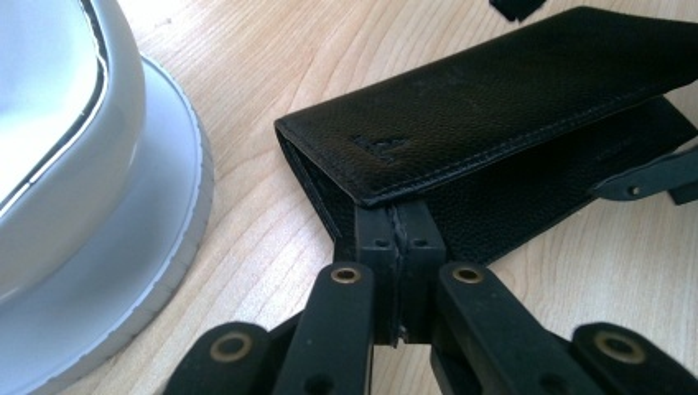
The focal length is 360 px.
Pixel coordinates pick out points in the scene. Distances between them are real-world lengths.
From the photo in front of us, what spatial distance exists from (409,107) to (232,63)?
10.8cm

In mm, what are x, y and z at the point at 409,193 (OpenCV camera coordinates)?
(15, -1, 90)

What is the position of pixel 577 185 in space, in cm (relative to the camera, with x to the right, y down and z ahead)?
(10.5, -0.6, 16.5)

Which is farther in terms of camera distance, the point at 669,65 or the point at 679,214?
the point at 679,214

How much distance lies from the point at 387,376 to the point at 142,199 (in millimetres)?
117

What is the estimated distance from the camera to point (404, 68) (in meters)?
0.20

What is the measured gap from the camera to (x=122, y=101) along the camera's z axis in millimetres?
99

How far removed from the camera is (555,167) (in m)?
0.17

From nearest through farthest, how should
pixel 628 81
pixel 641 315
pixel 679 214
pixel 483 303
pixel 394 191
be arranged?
pixel 483 303, pixel 394 191, pixel 628 81, pixel 641 315, pixel 679 214

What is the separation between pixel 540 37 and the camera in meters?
0.17

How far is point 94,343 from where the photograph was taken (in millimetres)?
118

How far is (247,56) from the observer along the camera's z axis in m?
0.19

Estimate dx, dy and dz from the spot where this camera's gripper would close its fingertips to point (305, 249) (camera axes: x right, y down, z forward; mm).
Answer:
(-28, 14, 37)

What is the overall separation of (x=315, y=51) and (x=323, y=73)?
16mm

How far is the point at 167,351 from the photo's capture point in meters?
0.13

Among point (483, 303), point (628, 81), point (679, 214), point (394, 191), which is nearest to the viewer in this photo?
point (483, 303)

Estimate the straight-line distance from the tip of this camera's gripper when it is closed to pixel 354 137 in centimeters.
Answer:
2.9

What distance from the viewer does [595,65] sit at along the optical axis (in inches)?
5.37

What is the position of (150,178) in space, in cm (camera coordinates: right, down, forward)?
(-8.1, -0.8, 14.4)

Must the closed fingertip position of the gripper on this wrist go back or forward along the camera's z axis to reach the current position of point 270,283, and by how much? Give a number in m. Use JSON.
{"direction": "forward", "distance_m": 0.030}

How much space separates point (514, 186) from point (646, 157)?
0.240 feet

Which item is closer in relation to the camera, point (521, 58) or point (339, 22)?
point (521, 58)

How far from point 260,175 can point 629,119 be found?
188 mm

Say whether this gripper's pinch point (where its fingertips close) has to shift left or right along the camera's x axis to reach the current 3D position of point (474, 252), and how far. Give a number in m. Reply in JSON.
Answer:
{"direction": "right", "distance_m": 0.039}

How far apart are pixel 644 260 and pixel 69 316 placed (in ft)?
0.76

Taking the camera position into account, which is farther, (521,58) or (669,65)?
(521,58)

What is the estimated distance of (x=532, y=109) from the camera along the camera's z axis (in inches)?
4.37
